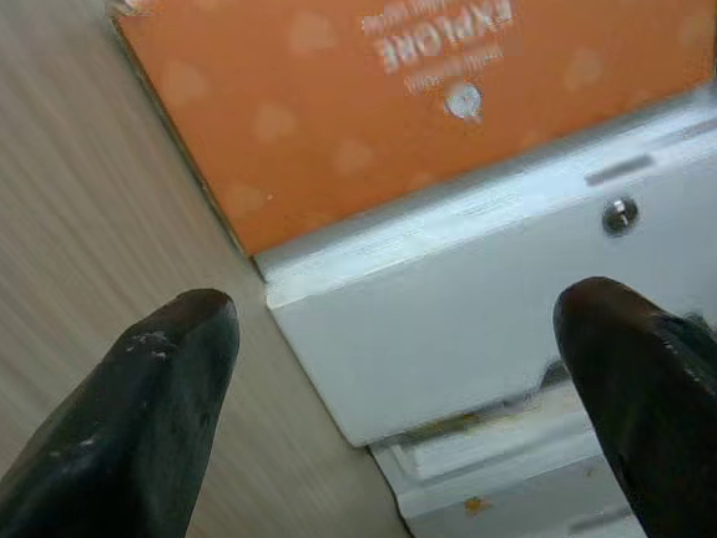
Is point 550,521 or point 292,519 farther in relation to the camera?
point 550,521

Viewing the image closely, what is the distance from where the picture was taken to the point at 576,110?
261mm

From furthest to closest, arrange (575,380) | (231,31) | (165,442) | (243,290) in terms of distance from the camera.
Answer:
(243,290) > (231,31) > (575,380) > (165,442)

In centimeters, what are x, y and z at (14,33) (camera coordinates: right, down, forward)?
(-10.7, -7.3, 15.9)

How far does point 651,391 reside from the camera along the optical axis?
0.225 ft

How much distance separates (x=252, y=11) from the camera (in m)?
0.22

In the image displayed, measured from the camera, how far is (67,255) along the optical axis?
147mm

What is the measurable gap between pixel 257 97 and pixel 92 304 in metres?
0.13

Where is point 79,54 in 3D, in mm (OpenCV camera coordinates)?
(-105, -81, 192)

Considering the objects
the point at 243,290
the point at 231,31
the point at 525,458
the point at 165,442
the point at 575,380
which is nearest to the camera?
the point at 165,442

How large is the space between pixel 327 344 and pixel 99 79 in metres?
0.18

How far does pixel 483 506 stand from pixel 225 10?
0.44 m

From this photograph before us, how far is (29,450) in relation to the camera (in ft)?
0.19

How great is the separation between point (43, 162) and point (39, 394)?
0.231 feet

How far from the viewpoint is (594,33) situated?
24.1 centimetres

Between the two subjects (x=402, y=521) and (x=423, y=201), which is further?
(x=402, y=521)

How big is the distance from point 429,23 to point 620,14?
93 mm

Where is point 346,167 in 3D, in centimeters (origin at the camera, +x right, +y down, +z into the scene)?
(-0.6, -5.2, 26.2)

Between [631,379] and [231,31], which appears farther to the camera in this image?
[231,31]

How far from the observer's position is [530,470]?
445 mm

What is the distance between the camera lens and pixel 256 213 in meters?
0.27

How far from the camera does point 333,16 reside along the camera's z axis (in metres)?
0.22

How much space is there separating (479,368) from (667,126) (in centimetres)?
18.1
